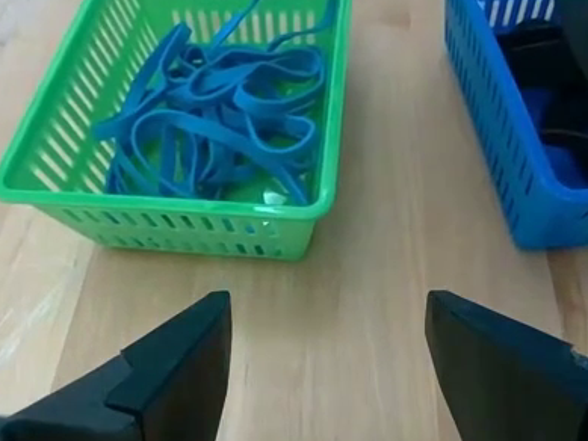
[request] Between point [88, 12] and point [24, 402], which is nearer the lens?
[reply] point [24, 402]
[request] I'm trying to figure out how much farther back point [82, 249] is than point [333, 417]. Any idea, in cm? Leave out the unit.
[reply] 4.3
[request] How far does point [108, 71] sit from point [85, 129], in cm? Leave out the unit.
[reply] 3.3
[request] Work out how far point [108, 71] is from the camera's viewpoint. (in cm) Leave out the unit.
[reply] 21.8
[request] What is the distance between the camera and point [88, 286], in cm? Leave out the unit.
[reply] 20.0
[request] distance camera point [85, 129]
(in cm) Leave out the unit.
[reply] 20.1
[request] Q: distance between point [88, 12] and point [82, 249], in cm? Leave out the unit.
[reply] 10.0
